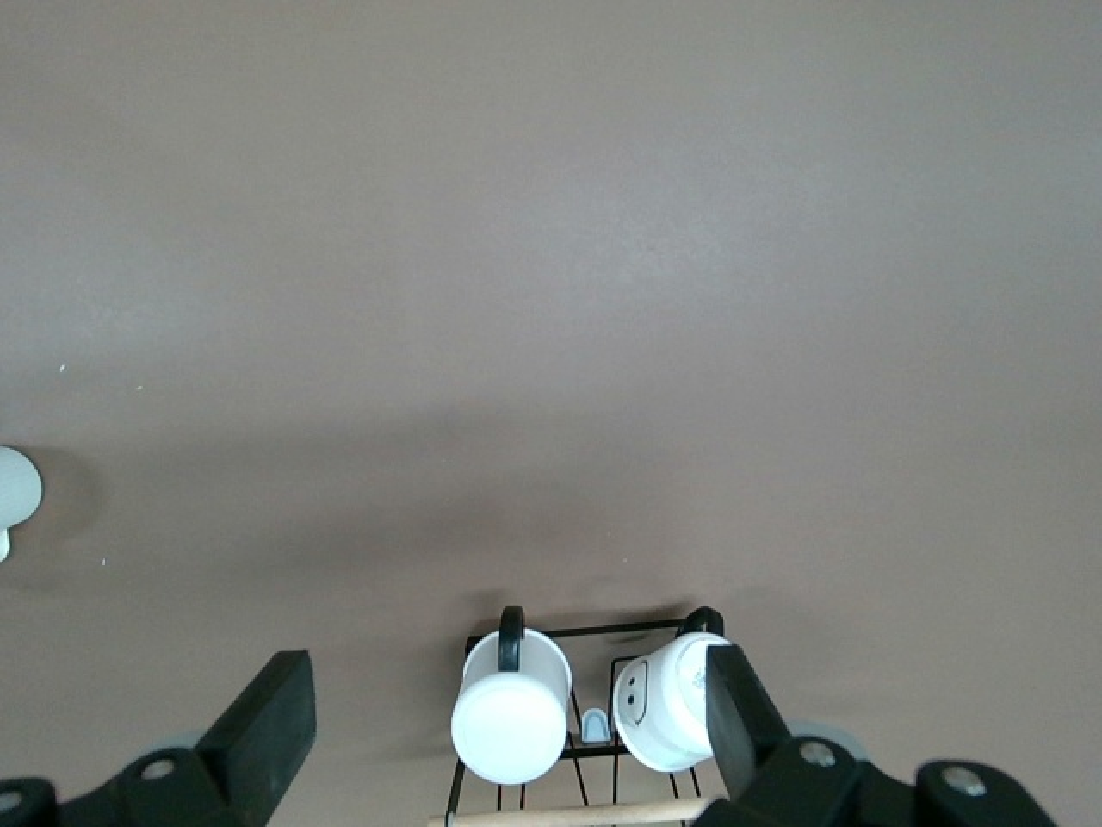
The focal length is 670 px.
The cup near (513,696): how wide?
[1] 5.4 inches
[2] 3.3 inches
[2] 3.3 inches
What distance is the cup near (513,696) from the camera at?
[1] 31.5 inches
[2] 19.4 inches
[2] 19.4 inches
